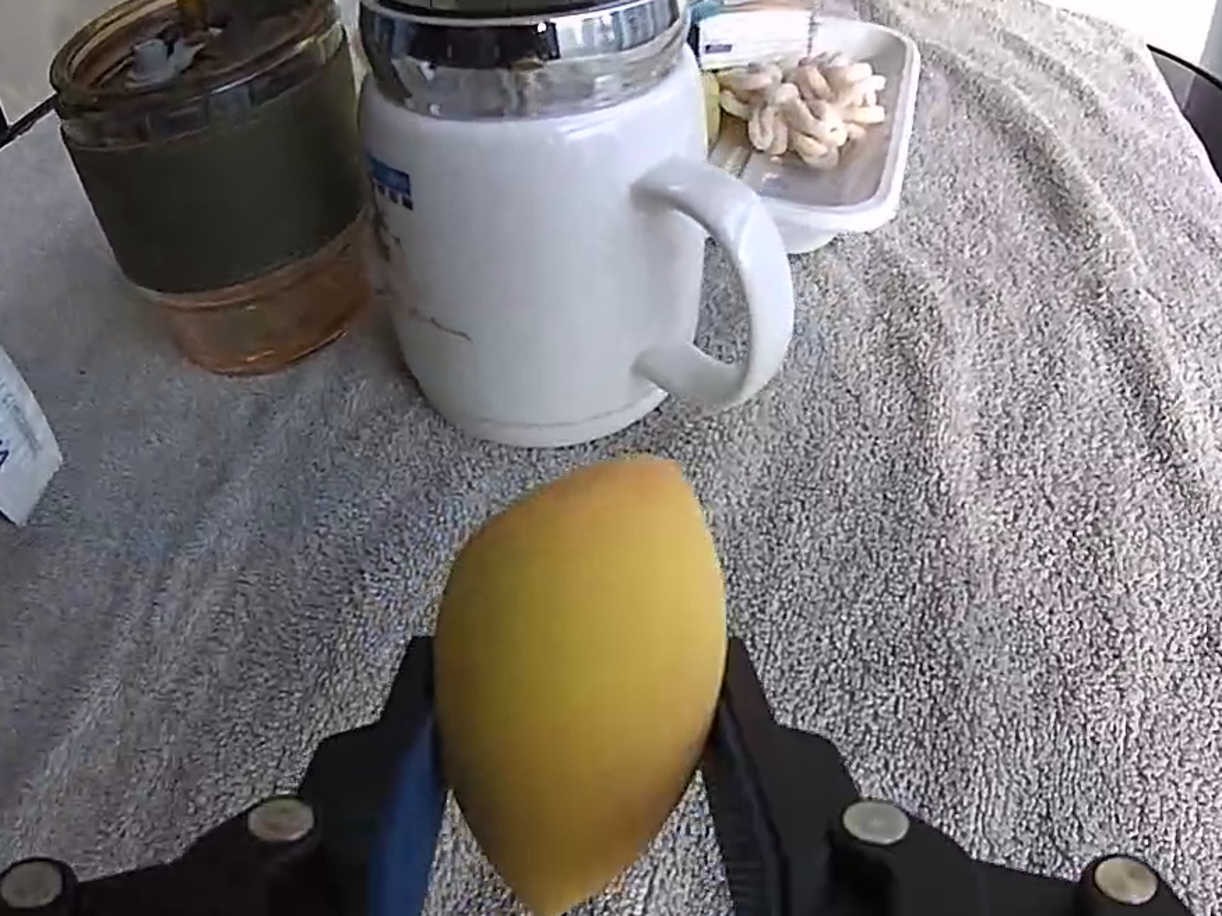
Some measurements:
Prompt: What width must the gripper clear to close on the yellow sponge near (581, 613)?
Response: roughly 3.4 cm

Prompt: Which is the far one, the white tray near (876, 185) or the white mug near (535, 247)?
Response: the white tray

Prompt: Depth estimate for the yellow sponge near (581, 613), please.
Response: roughly 9.6 cm

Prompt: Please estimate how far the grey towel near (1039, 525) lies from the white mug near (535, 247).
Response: roughly 15.3 cm

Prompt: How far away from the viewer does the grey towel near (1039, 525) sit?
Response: roughly 21.0 cm

